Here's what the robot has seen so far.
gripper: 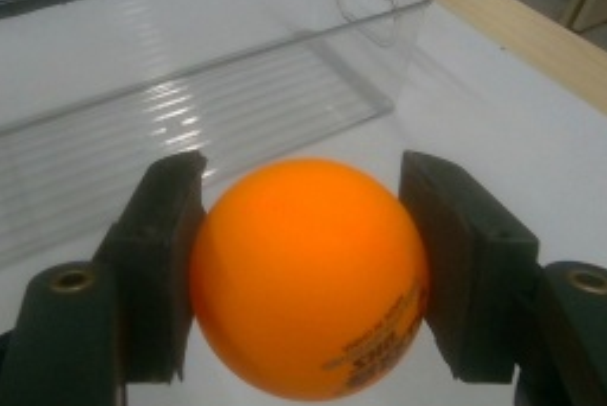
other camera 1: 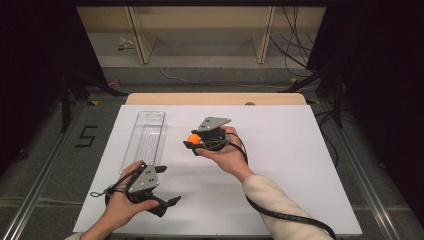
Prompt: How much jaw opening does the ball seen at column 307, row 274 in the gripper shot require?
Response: 38 mm.

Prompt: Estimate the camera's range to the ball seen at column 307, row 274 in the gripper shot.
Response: 74 mm.

